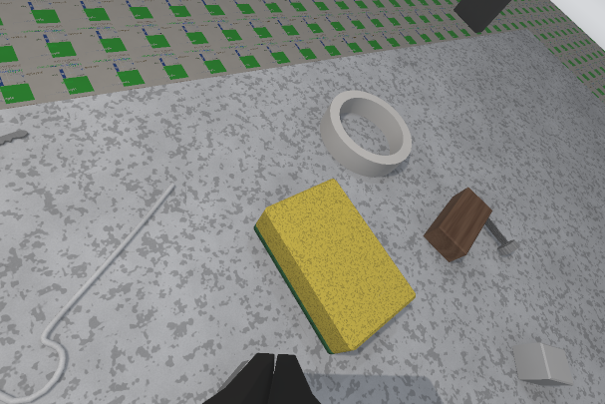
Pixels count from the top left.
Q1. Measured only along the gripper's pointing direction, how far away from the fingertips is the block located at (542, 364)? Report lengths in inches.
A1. 5.6 in.

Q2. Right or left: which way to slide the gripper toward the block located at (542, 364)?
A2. Right.

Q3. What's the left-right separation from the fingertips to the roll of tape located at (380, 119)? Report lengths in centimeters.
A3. Right by 9.3 cm.

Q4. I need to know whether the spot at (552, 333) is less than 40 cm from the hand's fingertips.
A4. Yes.

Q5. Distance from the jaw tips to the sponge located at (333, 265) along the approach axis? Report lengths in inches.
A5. 4.5 in.

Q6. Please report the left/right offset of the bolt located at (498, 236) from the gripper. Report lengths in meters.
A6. Right by 0.213 m.

